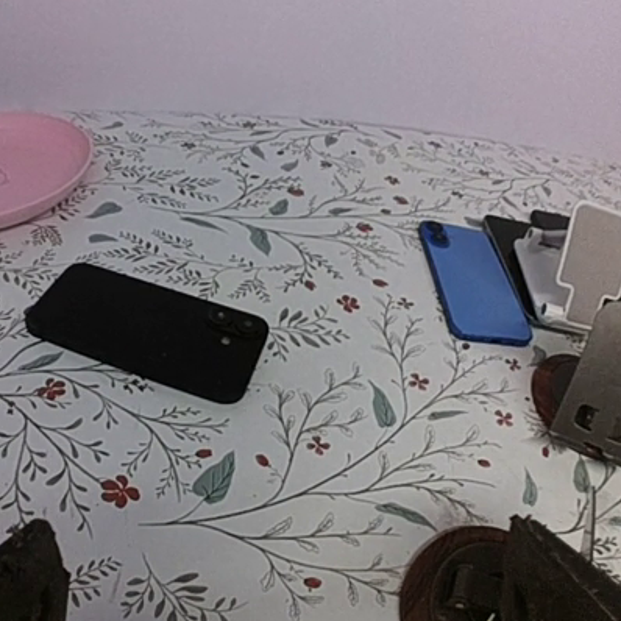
Is the black phone at pixel <195, 345> within 40 mm of the gripper's line of approach? Return a boolean.
=> false
If we only count the gripper's forward direction, how far is the blue phone at pixel <479, 301> from the fingertips? I need it in mm.
=> 292 mm
How far must I translate sideways so my jaws align with the blue phone at pixel <479, 301>? I need it in mm.
=> right: 153 mm
How far in front of the end effector tip, along its axis, is the black phone at pixel <195, 345>? I need it in mm.
=> 209 mm
